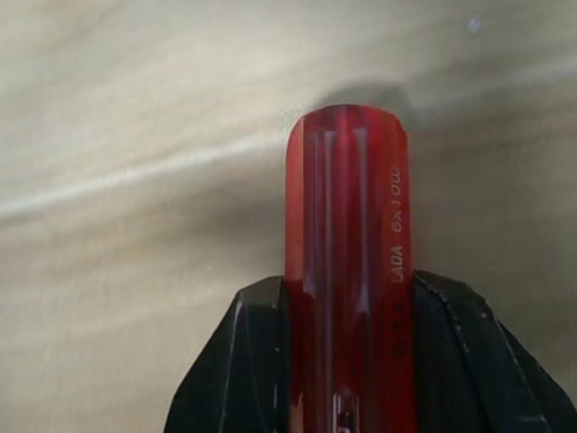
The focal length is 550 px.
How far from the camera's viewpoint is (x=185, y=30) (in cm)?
12.8

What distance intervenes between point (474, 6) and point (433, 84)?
1.9 centimetres

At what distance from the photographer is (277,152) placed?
11.7 centimetres

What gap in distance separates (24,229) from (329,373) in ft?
0.263

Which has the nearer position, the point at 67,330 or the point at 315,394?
the point at 315,394

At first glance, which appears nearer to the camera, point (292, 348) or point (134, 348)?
point (292, 348)

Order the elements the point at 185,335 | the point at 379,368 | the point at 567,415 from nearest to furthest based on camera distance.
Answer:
1. the point at 567,415
2. the point at 379,368
3. the point at 185,335

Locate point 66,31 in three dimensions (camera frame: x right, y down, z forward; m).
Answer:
(-0.053, -0.045, 0.136)

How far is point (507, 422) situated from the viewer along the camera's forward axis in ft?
0.205

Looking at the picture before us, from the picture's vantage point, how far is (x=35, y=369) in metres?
0.119

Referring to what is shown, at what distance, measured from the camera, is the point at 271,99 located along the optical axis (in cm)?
12.0

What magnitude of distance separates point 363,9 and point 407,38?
0.039ft

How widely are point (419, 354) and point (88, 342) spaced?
0.071 m

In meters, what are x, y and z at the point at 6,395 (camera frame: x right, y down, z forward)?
(-0.062, 0.040, 0.120)

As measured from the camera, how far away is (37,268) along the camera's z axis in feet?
0.408

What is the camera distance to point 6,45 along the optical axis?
0.456ft

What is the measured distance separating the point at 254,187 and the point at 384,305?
0.041 meters

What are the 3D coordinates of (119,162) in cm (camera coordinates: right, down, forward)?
(-3.8, -1.2, 12.5)

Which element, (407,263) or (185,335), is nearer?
(407,263)

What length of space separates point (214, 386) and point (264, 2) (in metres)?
0.089

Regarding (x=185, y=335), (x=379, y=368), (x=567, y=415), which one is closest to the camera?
(x=567, y=415)

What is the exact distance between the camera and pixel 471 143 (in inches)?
4.27

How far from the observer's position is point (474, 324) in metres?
0.077
